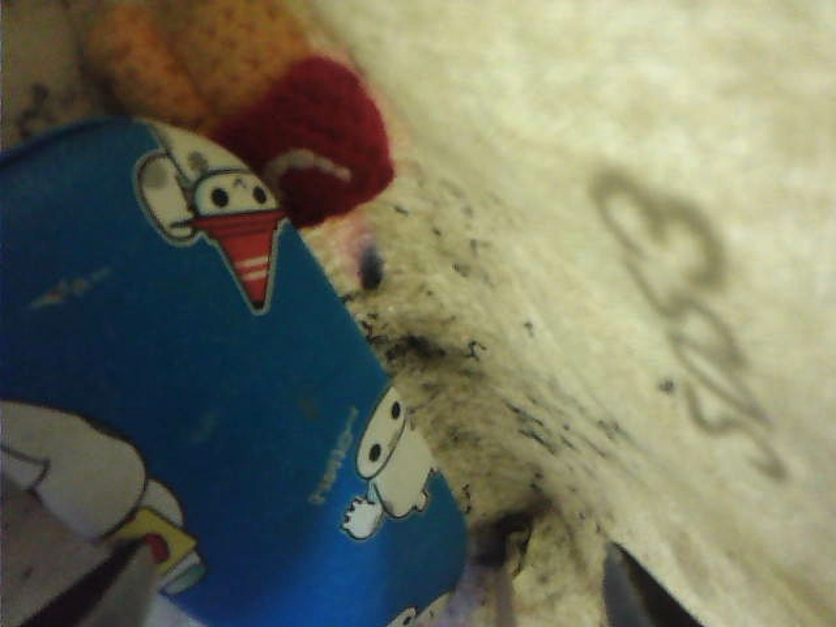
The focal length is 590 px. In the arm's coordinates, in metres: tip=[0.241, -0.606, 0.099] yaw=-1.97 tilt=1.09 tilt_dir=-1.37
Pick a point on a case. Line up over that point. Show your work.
Case: at (196, 417)
Spot straight below the gripper: (270, 524)
Offset right in the picture: about -0.015 m
Offset up in the picture: about 0.020 m
Picture right, in the arm's axes = (cos(yaw), sin(yaw)) = (cos(-1.97), sin(-1.97)) = (-0.389, -0.921)
Picture up, in the arm's axes = (-sin(yaw), cos(yaw)) = (0.921, -0.389)
Move = offset right * picture right + offset up * picture up = -0.015 * (-0.389, -0.921) + 0.020 * (0.921, -0.389) = (0.024, 0.006) m
Goal = tip + move = (0.241, -0.606) + (0.024, 0.006) = (0.265, -0.600) m
Length of the move = sqrt(0.024^2 + 0.006^2) = 0.025 m
Lined up before the move (within 0.02 m)? 0.025 >= 0.02, so no
